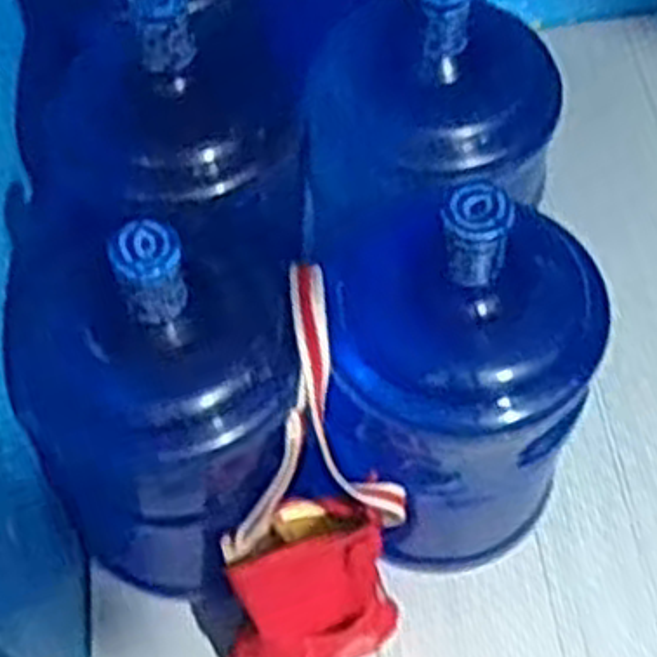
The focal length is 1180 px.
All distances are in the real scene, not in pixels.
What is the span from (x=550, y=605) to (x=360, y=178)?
488mm

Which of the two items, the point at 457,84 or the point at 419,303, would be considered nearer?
the point at 419,303

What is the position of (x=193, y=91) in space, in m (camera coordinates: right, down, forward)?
(-0.129, -0.226, 1.129)

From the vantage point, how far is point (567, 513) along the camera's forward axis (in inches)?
50.48

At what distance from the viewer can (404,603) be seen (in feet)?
3.956

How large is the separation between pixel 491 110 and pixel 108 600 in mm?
622

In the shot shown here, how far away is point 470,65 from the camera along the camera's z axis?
1.130m

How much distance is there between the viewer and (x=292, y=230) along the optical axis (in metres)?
1.186

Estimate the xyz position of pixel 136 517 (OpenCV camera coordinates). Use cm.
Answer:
(-17.7, 17.4, 108.2)

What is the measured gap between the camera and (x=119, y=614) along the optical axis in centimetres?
120.5

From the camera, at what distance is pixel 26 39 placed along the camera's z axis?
1.303m

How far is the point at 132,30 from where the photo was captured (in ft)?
3.514

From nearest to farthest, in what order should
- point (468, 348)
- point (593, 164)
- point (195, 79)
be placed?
point (468, 348), point (195, 79), point (593, 164)

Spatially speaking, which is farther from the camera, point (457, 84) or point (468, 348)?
point (457, 84)

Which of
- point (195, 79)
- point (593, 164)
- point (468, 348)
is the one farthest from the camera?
point (593, 164)

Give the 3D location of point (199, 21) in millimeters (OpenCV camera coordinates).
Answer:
(-123, -290, 1124)

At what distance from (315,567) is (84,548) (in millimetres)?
263

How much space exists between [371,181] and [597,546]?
469mm

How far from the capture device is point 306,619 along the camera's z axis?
43.81 inches

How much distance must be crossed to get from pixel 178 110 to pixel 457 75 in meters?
0.267

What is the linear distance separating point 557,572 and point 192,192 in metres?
0.553

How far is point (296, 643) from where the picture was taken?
1107 mm

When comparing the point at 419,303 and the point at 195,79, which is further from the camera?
the point at 195,79
